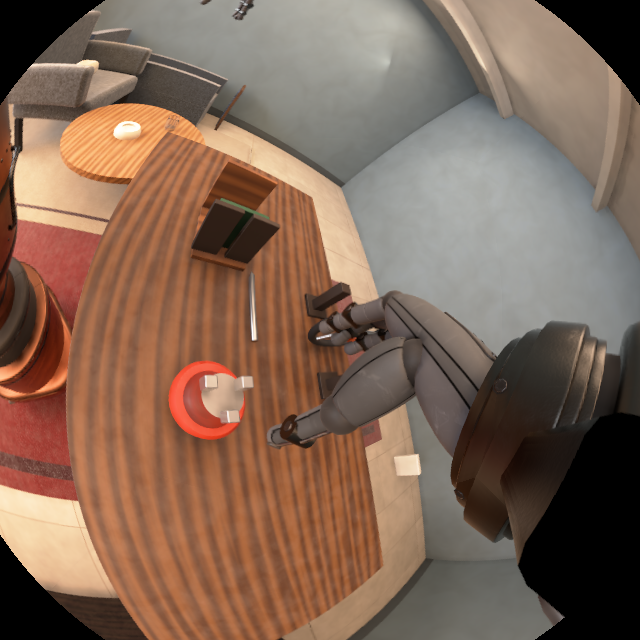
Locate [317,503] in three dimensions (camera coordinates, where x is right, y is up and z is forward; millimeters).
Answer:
(-6, -430, 426)

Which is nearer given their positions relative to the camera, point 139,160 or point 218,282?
point 218,282

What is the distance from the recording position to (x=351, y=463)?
1.789 feet

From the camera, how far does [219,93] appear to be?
176.2 centimetres

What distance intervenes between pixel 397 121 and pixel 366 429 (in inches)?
163.04

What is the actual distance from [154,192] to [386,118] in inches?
145.61

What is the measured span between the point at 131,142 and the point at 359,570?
82.66 inches

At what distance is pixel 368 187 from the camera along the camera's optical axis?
329.4cm

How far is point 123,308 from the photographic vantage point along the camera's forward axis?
316 mm

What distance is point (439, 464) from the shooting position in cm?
197.4

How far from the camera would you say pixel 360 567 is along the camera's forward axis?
0.389 metres

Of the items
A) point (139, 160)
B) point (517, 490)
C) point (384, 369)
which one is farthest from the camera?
point (139, 160)

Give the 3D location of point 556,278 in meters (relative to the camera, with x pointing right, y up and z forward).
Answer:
(2.267, 0.398, 1.371)

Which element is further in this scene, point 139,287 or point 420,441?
point 420,441

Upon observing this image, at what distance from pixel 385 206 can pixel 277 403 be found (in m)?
3.302

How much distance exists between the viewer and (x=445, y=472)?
74.65 inches

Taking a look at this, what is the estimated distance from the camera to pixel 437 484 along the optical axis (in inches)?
75.38

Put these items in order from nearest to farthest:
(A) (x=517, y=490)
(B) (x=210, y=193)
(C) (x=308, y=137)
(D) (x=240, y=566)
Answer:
1. (A) (x=517, y=490)
2. (D) (x=240, y=566)
3. (B) (x=210, y=193)
4. (C) (x=308, y=137)

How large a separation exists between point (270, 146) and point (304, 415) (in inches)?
145.71

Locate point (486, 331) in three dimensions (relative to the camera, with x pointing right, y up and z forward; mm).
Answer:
(1662, -115, 1906)

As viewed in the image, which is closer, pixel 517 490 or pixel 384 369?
pixel 517 490

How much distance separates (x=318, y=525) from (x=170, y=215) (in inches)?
32.41

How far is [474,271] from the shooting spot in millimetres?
2056
